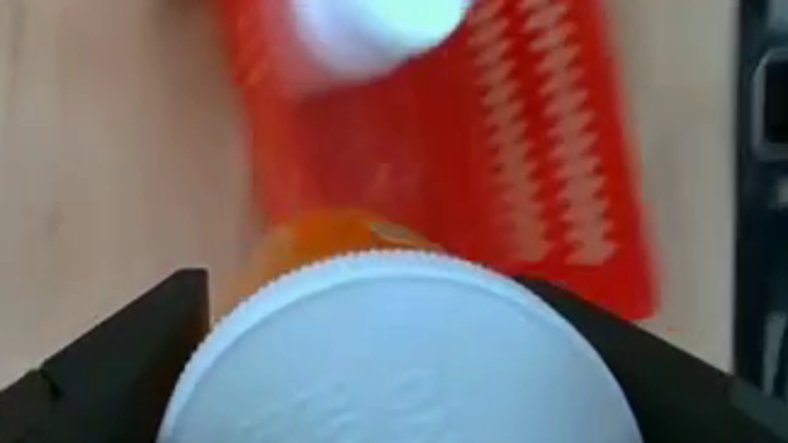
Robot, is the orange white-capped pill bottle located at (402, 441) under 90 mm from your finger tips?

yep

